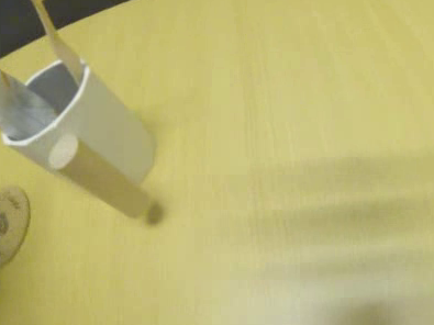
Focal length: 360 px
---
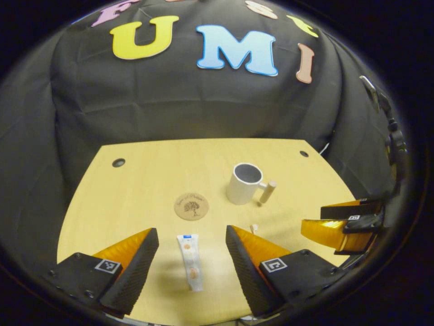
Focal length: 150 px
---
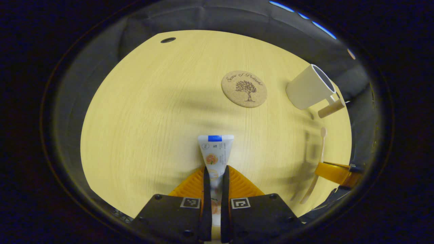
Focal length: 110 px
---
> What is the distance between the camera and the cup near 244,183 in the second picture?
330mm
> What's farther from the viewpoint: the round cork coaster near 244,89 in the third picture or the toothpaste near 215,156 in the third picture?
the round cork coaster
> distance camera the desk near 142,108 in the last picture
170mm
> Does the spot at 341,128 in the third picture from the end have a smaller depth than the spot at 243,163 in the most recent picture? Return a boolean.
false
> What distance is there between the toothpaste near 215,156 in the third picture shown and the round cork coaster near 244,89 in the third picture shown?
165mm
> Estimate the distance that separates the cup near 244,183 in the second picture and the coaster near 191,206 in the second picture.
166mm
